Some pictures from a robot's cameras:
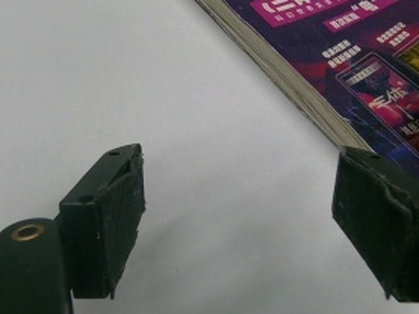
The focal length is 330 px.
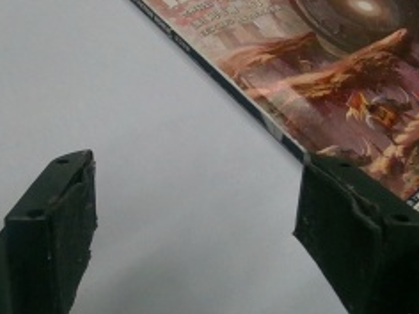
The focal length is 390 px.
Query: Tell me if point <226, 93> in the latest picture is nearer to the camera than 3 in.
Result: no
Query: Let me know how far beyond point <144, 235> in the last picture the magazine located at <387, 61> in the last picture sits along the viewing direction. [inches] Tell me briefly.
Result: By about 3.3 in.
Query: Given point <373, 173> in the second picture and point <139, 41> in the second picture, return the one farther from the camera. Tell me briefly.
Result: The more distant is point <139, 41> in the second picture.
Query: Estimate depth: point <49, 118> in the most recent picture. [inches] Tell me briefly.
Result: Somewhere near 6.0 in.
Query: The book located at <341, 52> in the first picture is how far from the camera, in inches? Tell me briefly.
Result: Looks like 7.1 in.
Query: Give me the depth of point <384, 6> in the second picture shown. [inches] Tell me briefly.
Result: Somewhere near 9.8 in.
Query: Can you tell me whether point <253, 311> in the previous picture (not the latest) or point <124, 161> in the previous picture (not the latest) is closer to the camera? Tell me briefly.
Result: Point <124, 161> in the previous picture (not the latest) is closer to the camera.
